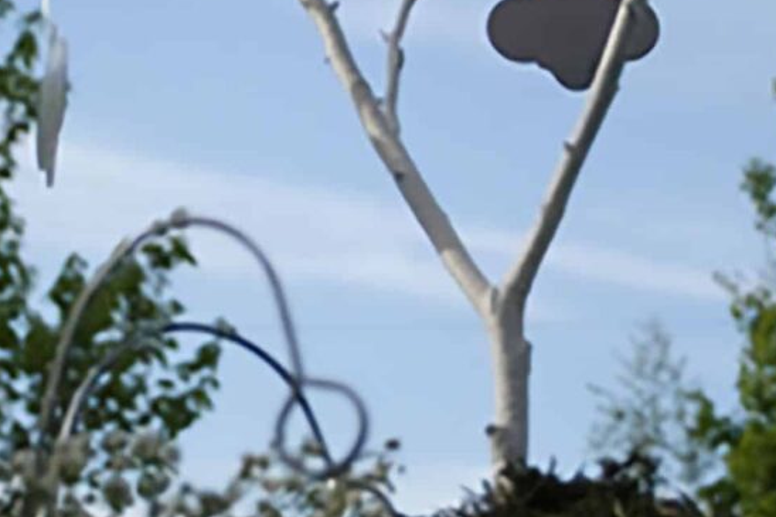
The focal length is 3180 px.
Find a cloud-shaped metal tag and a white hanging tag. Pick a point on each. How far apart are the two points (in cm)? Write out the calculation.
Cloud-shaped metal tag: at (567, 29), depth ≈ 144.6 cm
White hanging tag: at (51, 105), depth ≈ 131.5 cm
Gap across the image ≈ 22.2 cm
Depth gap = 144.6 - 131.5 = 13.1 cm
Distance = √(gap across the image² + depth gap²) = √(22.2² + 13.1²) = 25.8 cm
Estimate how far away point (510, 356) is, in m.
1.329
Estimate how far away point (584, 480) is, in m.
1.173
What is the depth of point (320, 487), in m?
1.125
